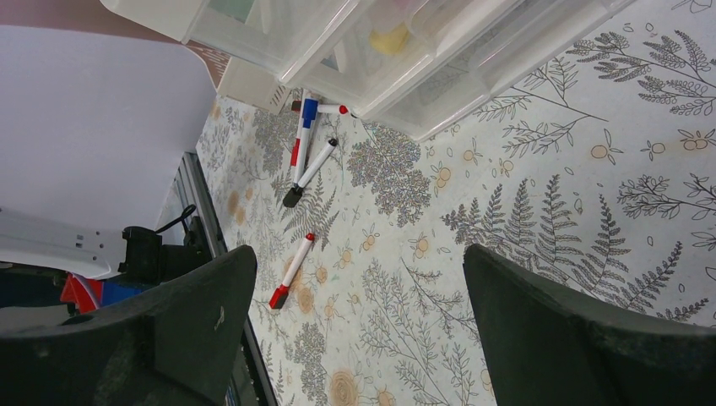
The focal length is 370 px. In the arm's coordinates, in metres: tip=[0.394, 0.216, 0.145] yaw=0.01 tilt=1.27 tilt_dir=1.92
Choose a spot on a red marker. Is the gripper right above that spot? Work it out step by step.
Red marker: pixel (279, 296)
Where the gripper would land: (514, 269)
Error right in the image ~ -0.277 m
Error up in the image ~ -0.015 m
Image right, in the arm's axes = (cos(yaw), sin(yaw)) = (cos(0.01), sin(0.01)) = (1.000, 0.010)
Image up, in the arm's axes = (-sin(yaw), cos(yaw)) = (-0.010, 1.000)
Move = error right * image right + error up * image up = -0.277 * (1.000, 0.010) + (-0.015) * (-0.010, 1.000) = (-0.277, -0.018) m
Target = tip + move = (0.394, 0.216) + (-0.277, -0.018) = (0.117, 0.198) m
Length of the move = sqrt((-0.277)**2 + (-0.018)**2) = 0.278 m
Lined up (within 0.02 m)? 0.278 >= 0.02, so no
